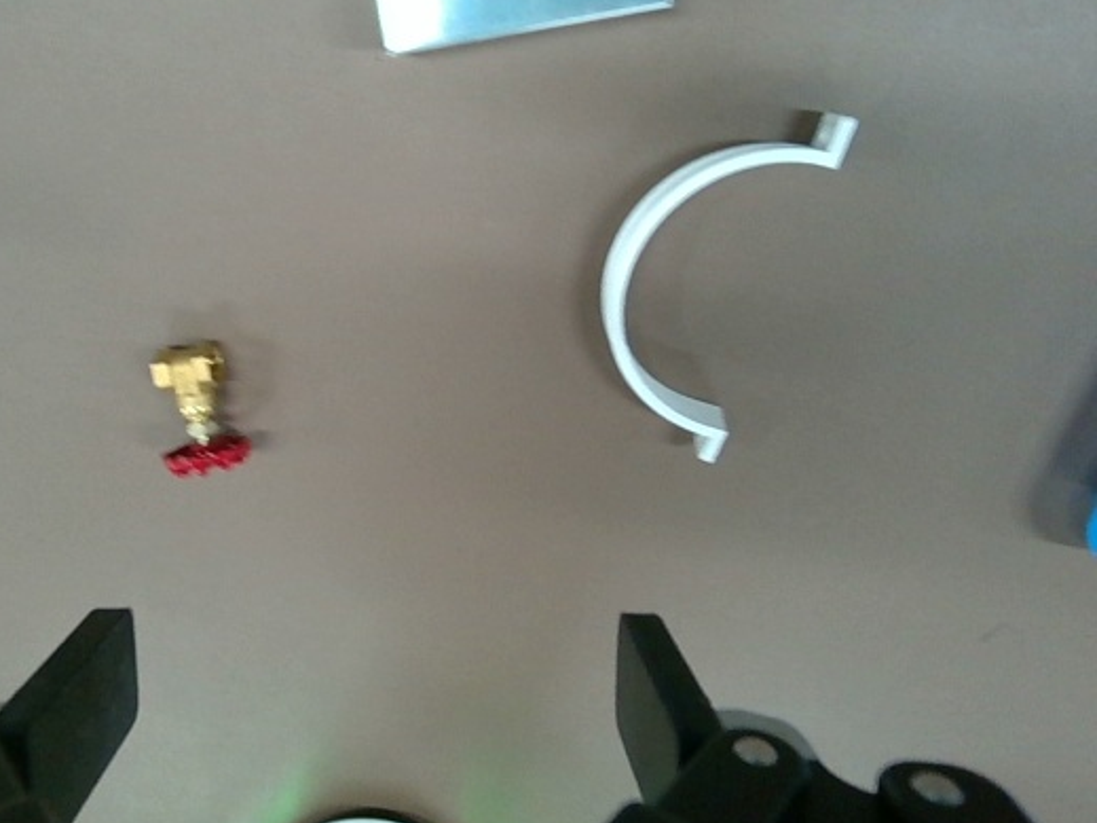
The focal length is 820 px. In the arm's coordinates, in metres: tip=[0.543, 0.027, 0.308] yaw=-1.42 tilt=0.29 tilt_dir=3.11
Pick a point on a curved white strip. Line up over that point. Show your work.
Curved white strip: at (700, 417)
Spot straight below the gripper: (437, 251)
Gap right in the picture ≈ 0.150 m
Gap up in the picture ≈ -0.093 m
Picture right, in the arm's axes = (cos(yaw), sin(yaw)) = (cos(-1.42), sin(-1.42)) = (0.150, -0.989)
Picture up, in the arm's axes = (-sin(yaw), cos(yaw)) = (0.989, 0.150)
Move = gap right * picture right + gap up * picture up = 0.150 * (0.150, -0.989) + (-0.093) * (0.989, 0.150) = (-0.069, -0.162) m
New position = tip + move = (0.543, 0.027) + (-0.069, -0.162) = (0.474, -0.135) m
Length of the move = sqrt((-0.069)^2 + (-0.162)^2) = 0.176 m
Lined up to begin with (within 0.02 m)? 0.176 >= 0.02, so no
